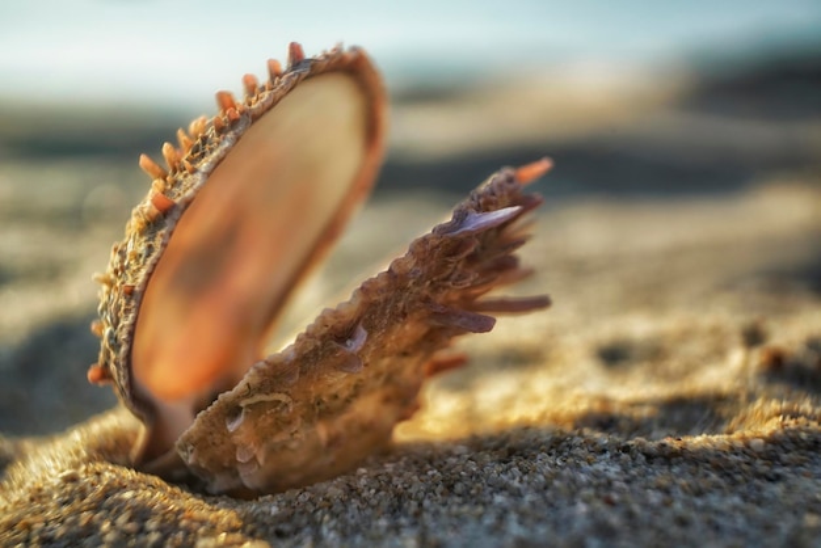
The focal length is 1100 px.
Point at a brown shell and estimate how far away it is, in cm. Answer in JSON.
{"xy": [345, 340], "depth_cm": 9.2}
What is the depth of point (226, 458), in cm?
9.7
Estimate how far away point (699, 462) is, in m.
0.09
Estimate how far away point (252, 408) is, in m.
0.09
